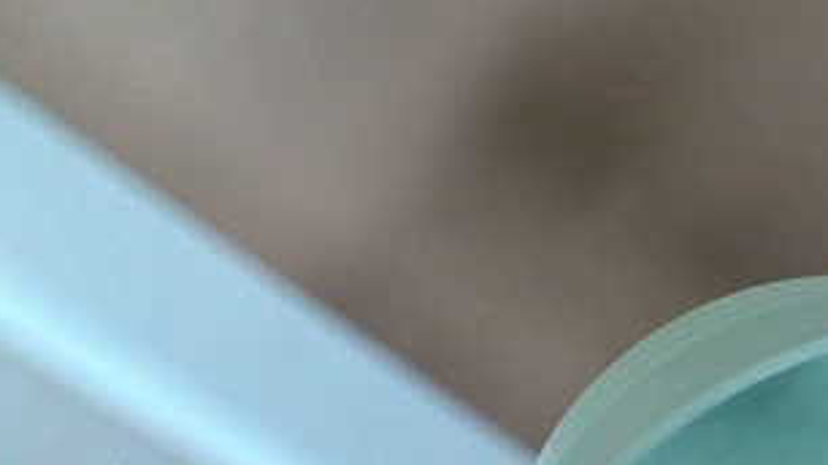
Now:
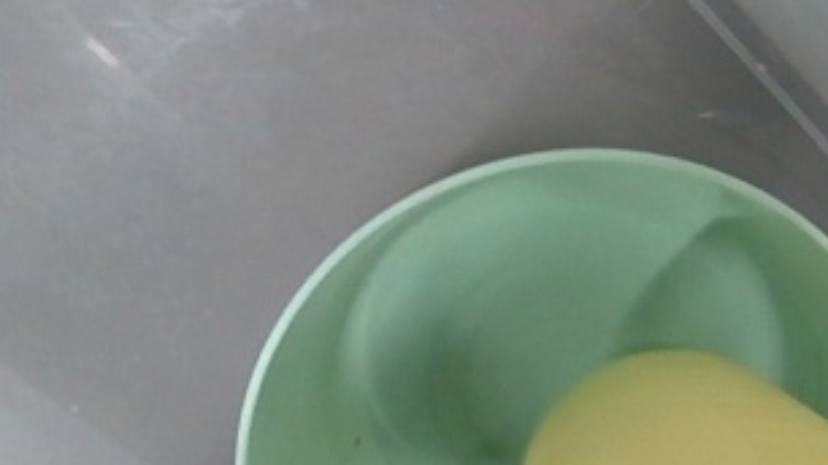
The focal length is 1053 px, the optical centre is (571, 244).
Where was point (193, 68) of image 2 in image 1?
out of view
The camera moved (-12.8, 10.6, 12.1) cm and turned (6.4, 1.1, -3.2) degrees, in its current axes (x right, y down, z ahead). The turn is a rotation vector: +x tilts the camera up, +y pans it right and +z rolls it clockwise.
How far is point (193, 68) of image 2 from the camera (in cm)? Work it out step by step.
Match in image 1: out of view, so can't triangulate
Depth ≈ 20.6 cm
